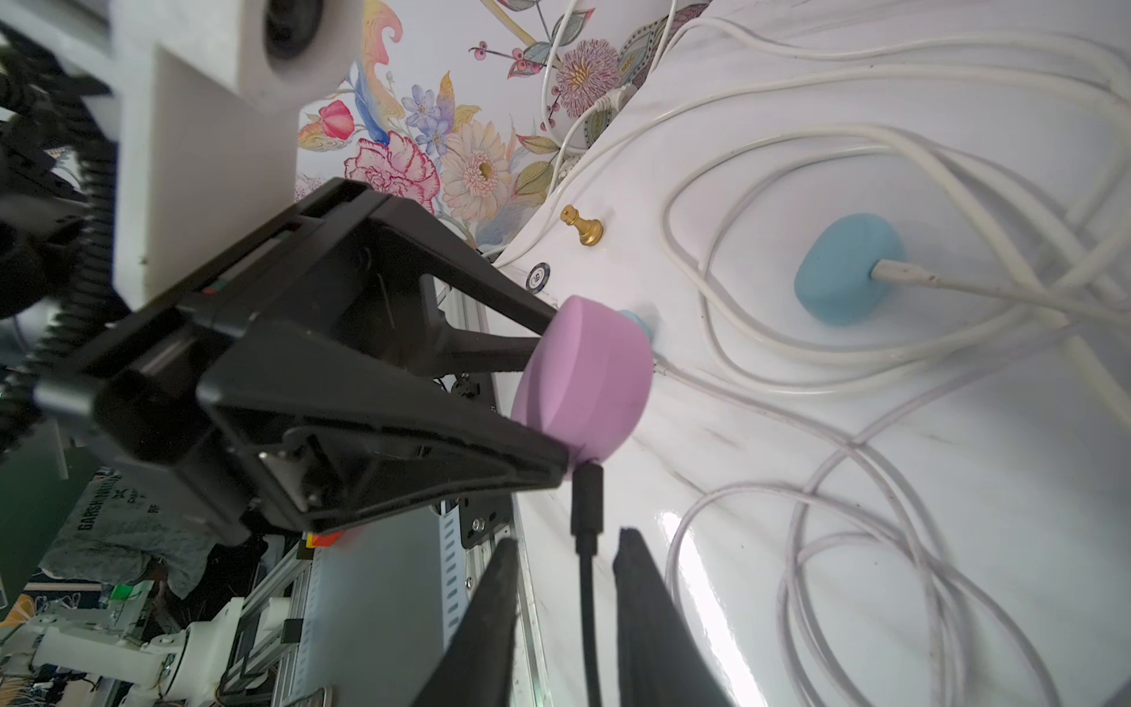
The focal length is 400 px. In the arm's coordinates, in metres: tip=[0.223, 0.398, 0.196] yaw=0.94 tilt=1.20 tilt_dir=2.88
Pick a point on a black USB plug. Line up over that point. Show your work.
Black USB plug: pixel (587, 496)
Going straight down, the gripper lands at: (789, 598)
Error right in the picture: about 0.012 m (as if seen from straight overhead; perspective puts the point's pixel left of the landing spot)
Error up in the picture: about 0.012 m
Picture right, in the arm's axes = (cos(yaw), sin(yaw)) = (cos(0.94), sin(0.94)) = (0.590, 0.808)
Picture up, in the arm's axes = (-sin(yaw), cos(yaw)) = (-0.808, 0.590)
Move = error right * picture right + error up * picture up = 0.012 * (0.590, 0.808) + 0.012 * (-0.808, 0.590) = (-0.003, 0.017) m
Goal = tip + move = (0.223, 0.398) + (-0.003, 0.017) = (0.220, 0.415) m
Length of the move = sqrt((-0.003)^2 + 0.017^2) = 0.017 m
Lined up before the move (within 0.02 m)? 0.017 < 0.02, so yes
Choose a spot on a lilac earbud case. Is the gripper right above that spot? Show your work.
Lilac earbud case: pixel (581, 387)
Going straight down, the gripper lands at: (789, 598)
Error right in the picture: about 0.023 m (as if seen from straight overhead; perspective puts the point's pixel left of the landing spot)
Error up in the picture: about 0.032 m
Picture right, in the arm's axes = (cos(yaw), sin(yaw)) = (cos(0.94), sin(0.94)) = (0.590, 0.808)
Picture up, in the arm's axes = (-sin(yaw), cos(yaw)) = (-0.808, 0.590)
Move = error right * picture right + error up * picture up = 0.023 * (0.590, 0.808) + 0.032 * (-0.808, 0.590) = (-0.012, 0.037) m
Goal = tip + move = (0.223, 0.398) + (-0.012, 0.037) = (0.211, 0.435) m
Length of the move = sqrt((-0.012)^2 + 0.037^2) = 0.039 m
Lined up (within 0.02 m)? 0.039 >= 0.02, so no
